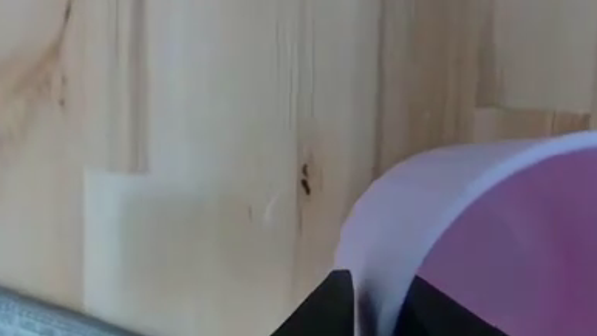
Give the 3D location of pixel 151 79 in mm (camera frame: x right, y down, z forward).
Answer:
(-47, -28, 167)

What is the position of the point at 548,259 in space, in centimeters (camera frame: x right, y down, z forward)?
(7.9, 2.9, 15.2)

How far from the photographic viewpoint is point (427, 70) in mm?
172

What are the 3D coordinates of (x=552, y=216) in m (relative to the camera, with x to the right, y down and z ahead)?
(0.077, 0.014, 0.147)

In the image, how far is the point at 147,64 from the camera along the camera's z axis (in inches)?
6.55

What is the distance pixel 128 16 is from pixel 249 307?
0.103m

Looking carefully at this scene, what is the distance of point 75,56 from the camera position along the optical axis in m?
0.165

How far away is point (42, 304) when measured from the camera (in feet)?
0.541

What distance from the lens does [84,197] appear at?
167 mm

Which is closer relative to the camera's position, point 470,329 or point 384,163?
point 470,329

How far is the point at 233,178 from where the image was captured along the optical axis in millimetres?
169

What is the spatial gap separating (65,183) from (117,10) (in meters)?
0.058

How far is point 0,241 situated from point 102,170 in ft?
0.132

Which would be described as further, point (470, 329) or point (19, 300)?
point (19, 300)

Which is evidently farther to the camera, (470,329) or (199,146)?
(199,146)

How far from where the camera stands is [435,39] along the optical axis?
0.563 feet

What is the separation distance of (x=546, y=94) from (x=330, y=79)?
77mm

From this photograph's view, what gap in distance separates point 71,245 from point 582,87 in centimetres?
18.4

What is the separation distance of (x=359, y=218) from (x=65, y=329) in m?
0.103

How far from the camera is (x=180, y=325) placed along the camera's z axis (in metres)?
0.169

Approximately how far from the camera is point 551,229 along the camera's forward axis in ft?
0.487
